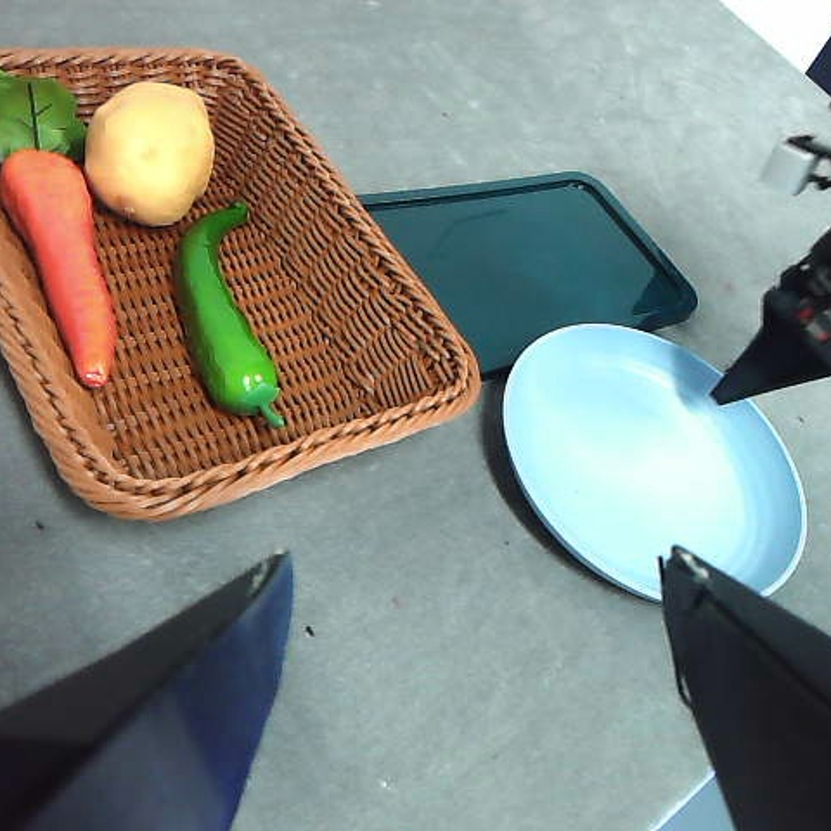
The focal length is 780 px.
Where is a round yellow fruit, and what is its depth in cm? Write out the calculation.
Pixel: (151, 151)
Endpoints: (137, 222), (160, 84)
Apparent span = √((160 - 137)² + (222 - 84)²) = 140 px
True span ≈ 7.9 cm
Distance = focal length × true span / apparent span = 780 × 7.9 / 140 = 44.0 cm
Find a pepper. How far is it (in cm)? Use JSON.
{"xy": [224, 317], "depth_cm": 38.8}
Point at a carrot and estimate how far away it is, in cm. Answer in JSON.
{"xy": [61, 251], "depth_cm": 37.7}
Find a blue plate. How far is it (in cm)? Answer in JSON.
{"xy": [606, 520], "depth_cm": 44.8}
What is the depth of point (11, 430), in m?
0.360
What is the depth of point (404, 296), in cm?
42.0
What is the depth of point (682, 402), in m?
0.531
